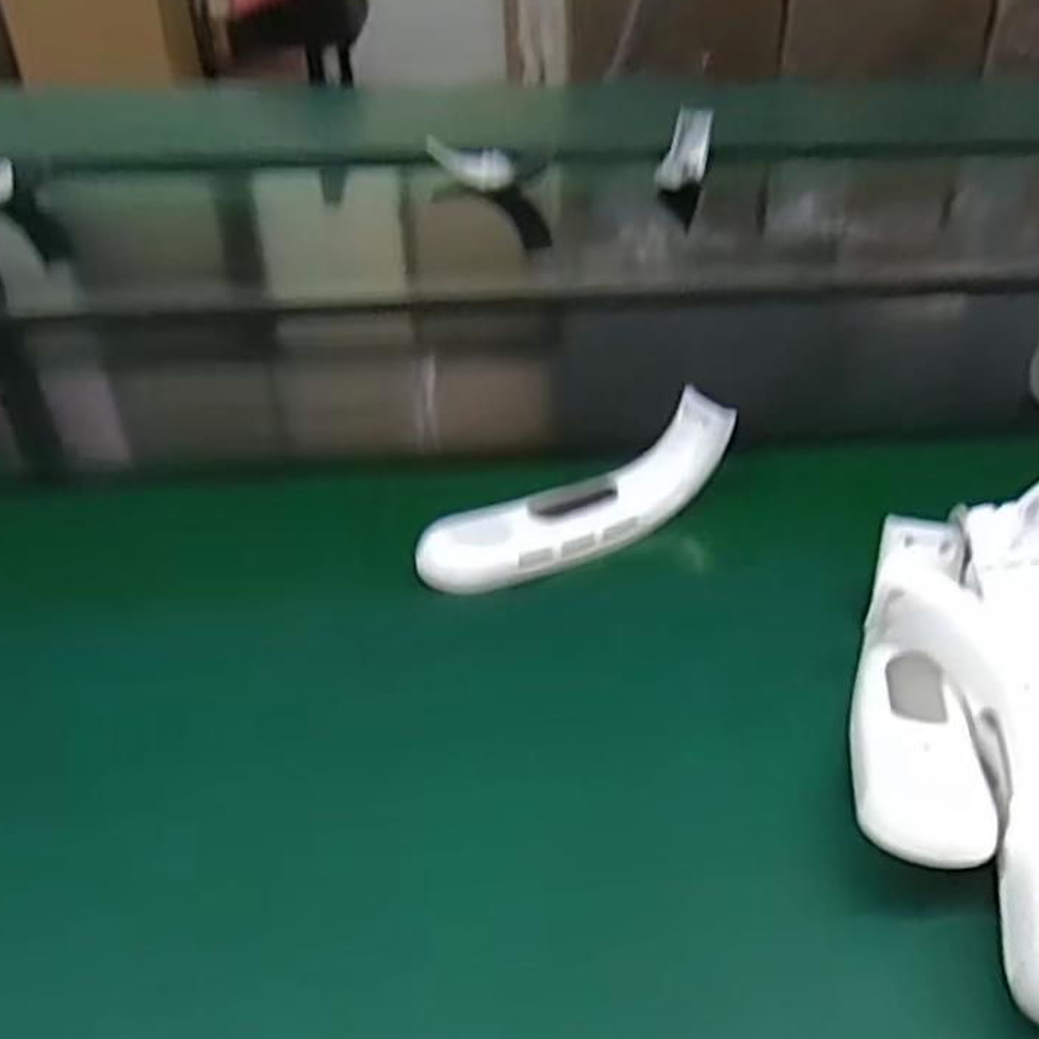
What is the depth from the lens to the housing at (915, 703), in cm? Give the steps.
Edge pixels: (890, 516), (942, 870)
Physical size across the line of sight ≈ 16.2 cm
Size in pixels = √((942 − 890)² + (870 − 516)²) = 358 px
Focal length ≈ 990 px
Distance from the camera = focal length × physical size ÷ size in pixels = 990 × 16.2 ÷ 358 = 44.8 cm
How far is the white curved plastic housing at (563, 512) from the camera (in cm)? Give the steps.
Edge pixels: (422, 582), (736, 412)
Physical size across the line of sight ≈ 20.7 cm
Size in pixels = √((736 − 422)² + (582 − 412)²) = 357 px
Distance from the camera = focal length × physical size ÷ size in pixels = 990 × 20.7 ÷ 357 = 57.4 cm
